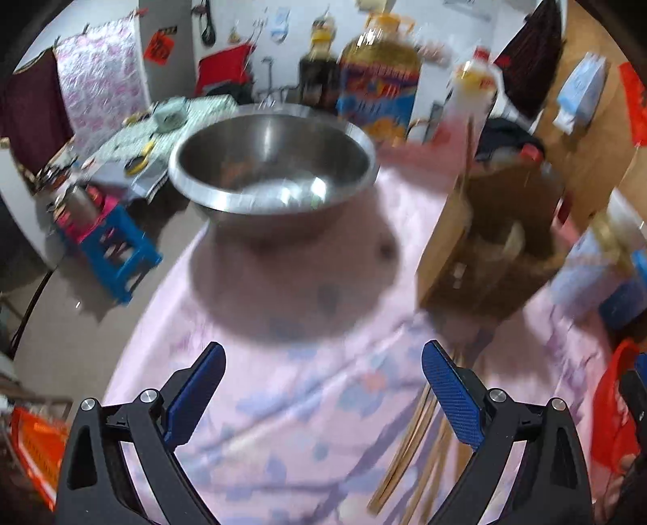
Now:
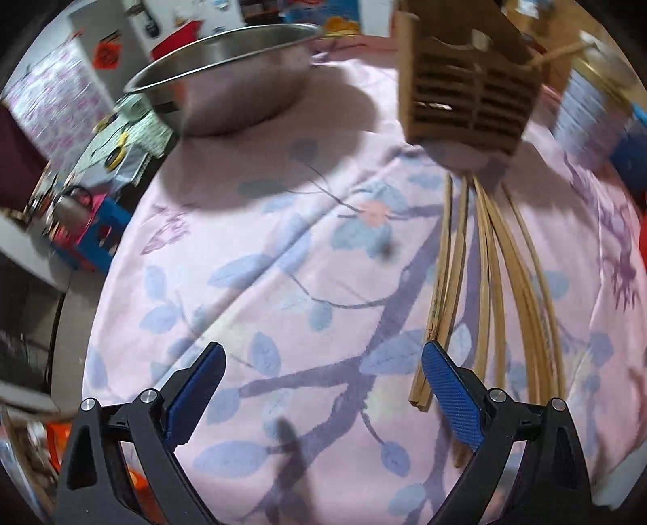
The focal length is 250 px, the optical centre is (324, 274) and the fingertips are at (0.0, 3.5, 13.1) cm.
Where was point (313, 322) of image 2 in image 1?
[314, 455]
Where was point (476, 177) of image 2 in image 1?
[463, 349]
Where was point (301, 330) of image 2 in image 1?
[304, 458]
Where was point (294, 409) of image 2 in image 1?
[291, 504]
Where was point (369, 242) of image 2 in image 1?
[363, 407]
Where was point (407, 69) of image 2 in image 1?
[442, 250]
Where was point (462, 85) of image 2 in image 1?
[485, 274]
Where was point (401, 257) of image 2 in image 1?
[384, 419]
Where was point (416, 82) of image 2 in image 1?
[446, 268]
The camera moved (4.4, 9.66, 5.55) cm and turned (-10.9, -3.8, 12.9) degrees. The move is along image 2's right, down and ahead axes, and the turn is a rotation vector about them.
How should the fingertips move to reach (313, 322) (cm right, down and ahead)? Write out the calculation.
In image 1: (314, 455)
Lens distortion: too large to triangulate
Depth by eye ≈ 16.0 cm
Right of the camera = (x − centre x) × depth / focal length = (313 − 324) × 16.0 / 250 = -0.7 cm
Down from the camera = (y − centre y) × depth / focal length = (322 − 274) × 16.0 / 250 = 3.1 cm
Offset = (right, down, depth) − fingertips = (-0.7, 3.1, 16.0) − (0.0, 3.5, 13.1) = (-0.7, -0.4, 2.9) cm
Between the fingers? no
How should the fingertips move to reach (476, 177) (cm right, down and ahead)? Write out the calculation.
In image 1: (463, 349)
Lens distortion: too large to triangulate
Depth by eye ≈ 18.7 cm
Right of the camera ≈ 14.0 cm
Down from the camera ≈ -9.1 cm
Offset = (right, down, depth) − fingertips = (14.0, -9.1, 18.7) − (0.0, 3.5, 13.1) = (14.0, -12.6, 5.6) cm
Between the fingers? no
